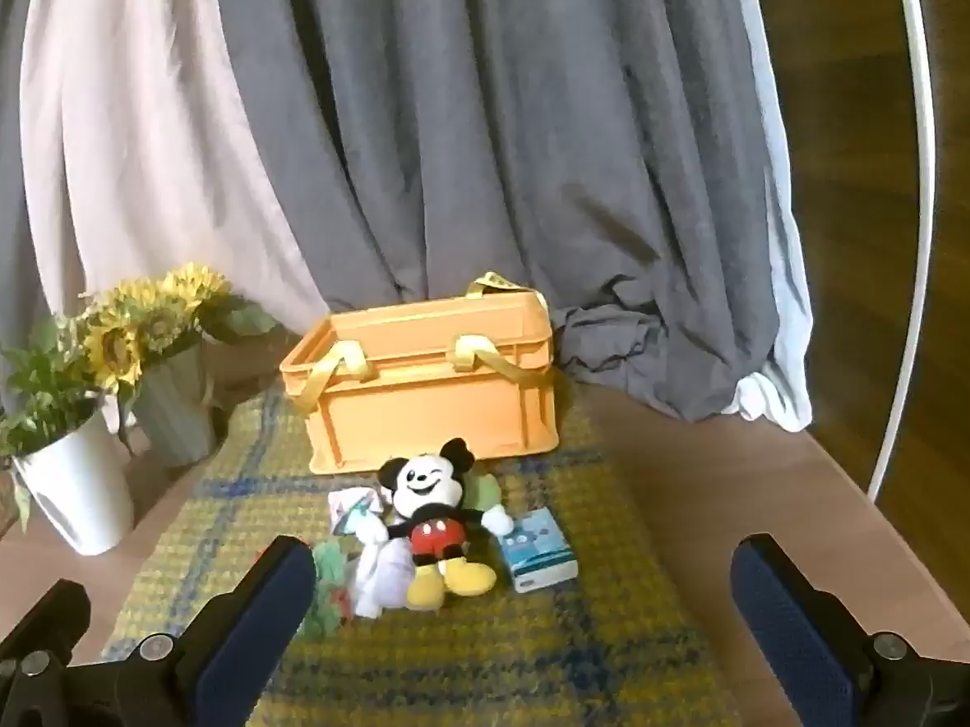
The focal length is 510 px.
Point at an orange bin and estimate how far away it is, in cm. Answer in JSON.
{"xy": [383, 382], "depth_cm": 50.7}
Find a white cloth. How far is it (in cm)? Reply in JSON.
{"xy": [771, 393], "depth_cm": 58.2}
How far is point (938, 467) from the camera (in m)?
0.324
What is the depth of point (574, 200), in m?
0.601
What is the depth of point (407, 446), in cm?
55.5
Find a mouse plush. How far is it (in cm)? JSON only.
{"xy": [424, 485], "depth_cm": 40.5}
